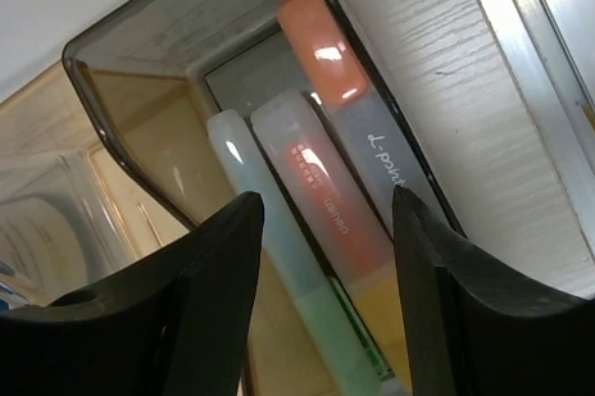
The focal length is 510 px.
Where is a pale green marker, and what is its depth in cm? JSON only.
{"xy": [299, 299], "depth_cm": 18.5}
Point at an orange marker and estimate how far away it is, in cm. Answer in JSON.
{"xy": [317, 189], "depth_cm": 18.4}
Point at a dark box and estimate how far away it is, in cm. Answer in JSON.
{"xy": [125, 119], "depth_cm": 15.7}
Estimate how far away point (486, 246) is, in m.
0.188
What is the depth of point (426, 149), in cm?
19.0
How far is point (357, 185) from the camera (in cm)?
18.6
